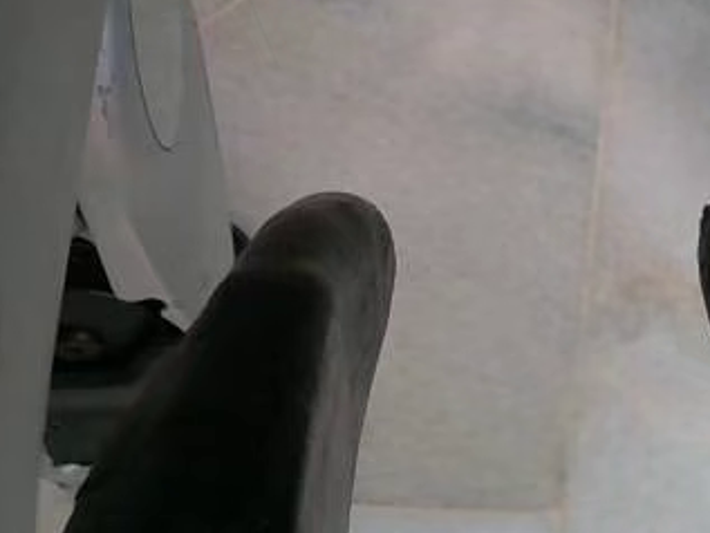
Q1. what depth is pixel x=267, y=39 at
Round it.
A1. 50 centimetres

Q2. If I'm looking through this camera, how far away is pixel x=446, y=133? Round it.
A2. 52 centimetres

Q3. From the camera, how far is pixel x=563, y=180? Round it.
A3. 53 centimetres

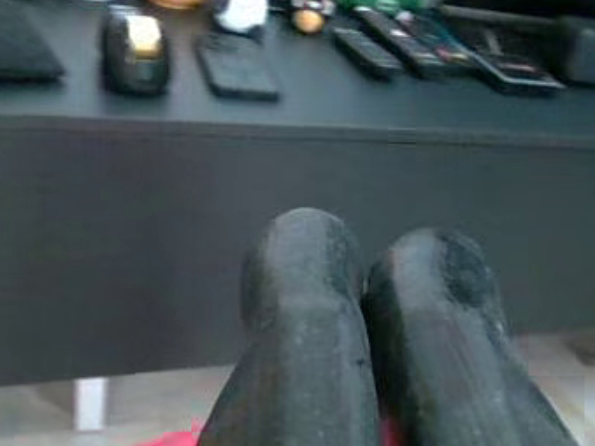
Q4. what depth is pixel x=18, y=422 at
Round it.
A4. 104 centimetres

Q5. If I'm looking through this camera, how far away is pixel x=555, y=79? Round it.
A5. 101 centimetres

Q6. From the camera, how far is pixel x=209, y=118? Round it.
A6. 70 centimetres

